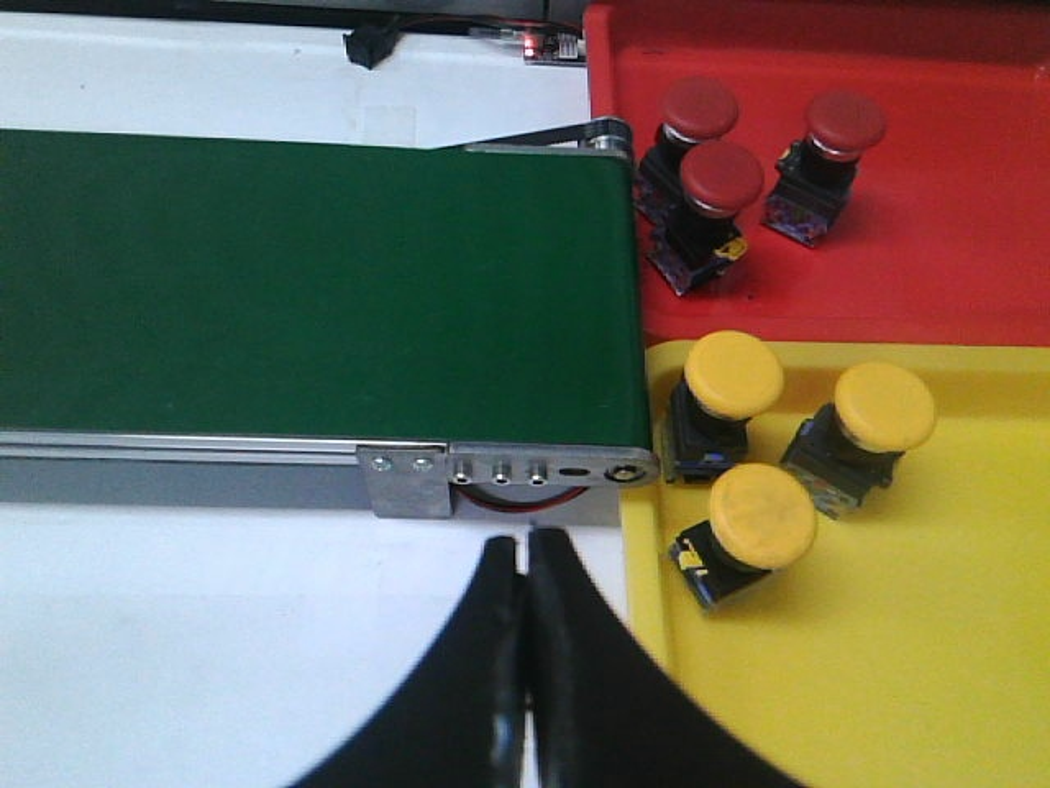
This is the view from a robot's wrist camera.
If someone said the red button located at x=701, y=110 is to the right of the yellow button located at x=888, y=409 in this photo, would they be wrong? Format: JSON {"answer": "yes"}
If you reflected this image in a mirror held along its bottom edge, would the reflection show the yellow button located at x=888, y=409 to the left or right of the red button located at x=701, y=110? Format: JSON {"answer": "right"}
